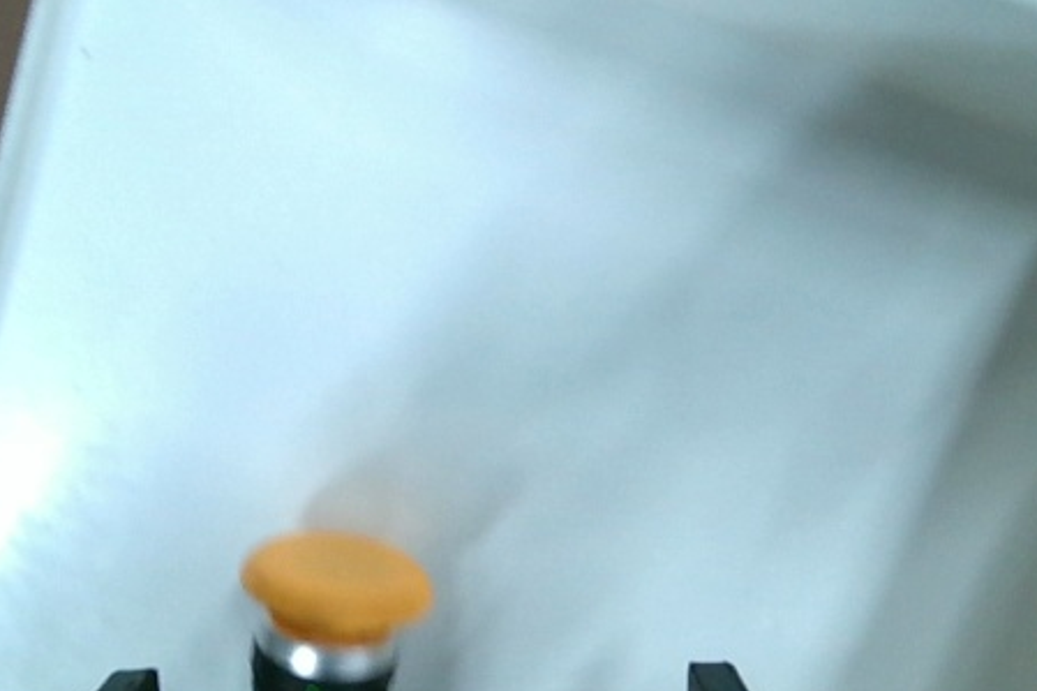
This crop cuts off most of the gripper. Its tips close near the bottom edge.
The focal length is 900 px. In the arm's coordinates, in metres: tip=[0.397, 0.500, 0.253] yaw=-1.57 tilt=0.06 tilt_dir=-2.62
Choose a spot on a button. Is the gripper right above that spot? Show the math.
Button: pixel (319, 687)
Spot straight below the gripper: (433, 501)
Error right in the image ≈ -0.031 m
Error up in the image ≈ -0.040 m
Image right, in the arm's axes = (cos(yaw), sin(yaw)) = (cos(-1.57), sin(-1.57)) = (0.001, -1.000)
Image up, in the arm's axes = (-sin(yaw), cos(yaw)) = (1.000, 0.001)
Move = error right · image right + error up · image up = -0.031 · (0.001, -1.000) + (-0.040) · (1.000, 0.001) = (-0.040, 0.031) m
Target = tip + move = (0.397, 0.500) + (-0.040, 0.031) = (0.357, 0.531) m
Distance to move = √((-0.040)² + 0.031²) = 0.051 m
Lined up (within 0.02 m)? 0.051 ≥ 0.02, so no
